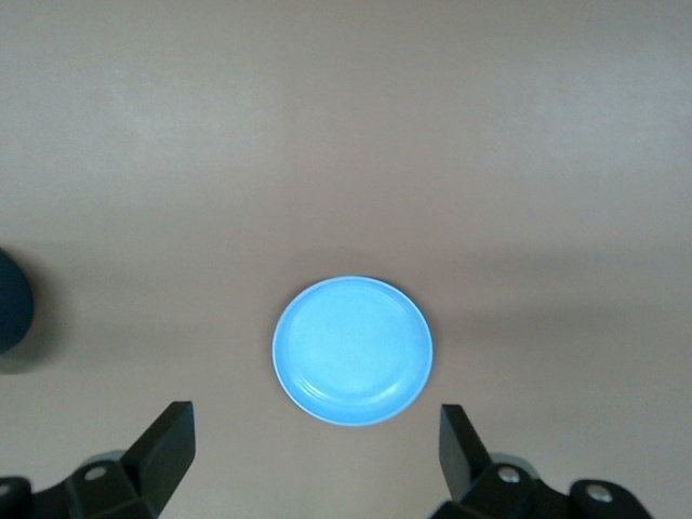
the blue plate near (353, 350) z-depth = 21.0 in
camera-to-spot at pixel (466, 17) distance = 18.0 in
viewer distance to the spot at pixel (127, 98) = 19.1 in
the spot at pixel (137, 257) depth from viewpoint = 20.6 in
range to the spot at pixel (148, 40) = 18.6 in
